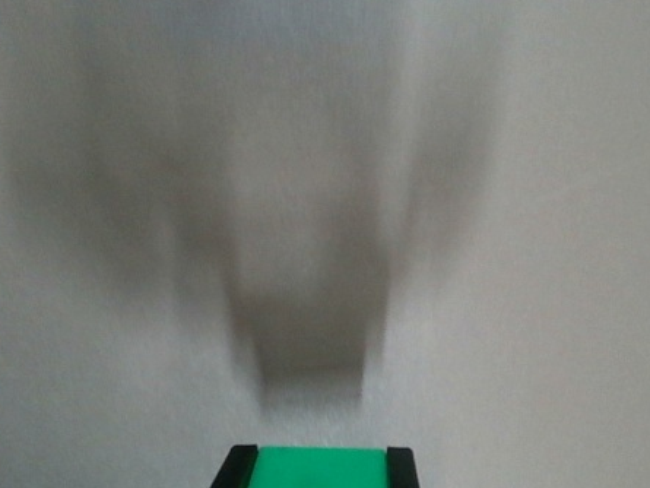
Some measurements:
**Range to the point at [468, 291]? [cm] Tell me briefly.**
Roughly 19.2cm from the viewpoint.

**the depth at the point at [589, 235]? [cm] Tell me briefly.**
Roughly 19.1cm from the viewpoint.

**Please tell me the depth of the point at [249, 271] as seen from the camera. [cm] Tell me briefly.**
19.1cm or so.

**What distance is the point at [76, 424] from the camera at? [cm] Tell me briefly.**
19.7cm, roughly.

**Give me the range from the camera to the point at [196, 62]. [cm] Tell me briefly.**
Roughly 17.8cm from the viewpoint.

**In this picture, how far from the camera is the point at [259, 127]? [cm] Answer in a sentence.**
I'd say 18.3cm.

**how far between the point at [249, 271] and the point at [135, 133]
[cm] Answer in a sentence.**
My estimate is 5.5cm.

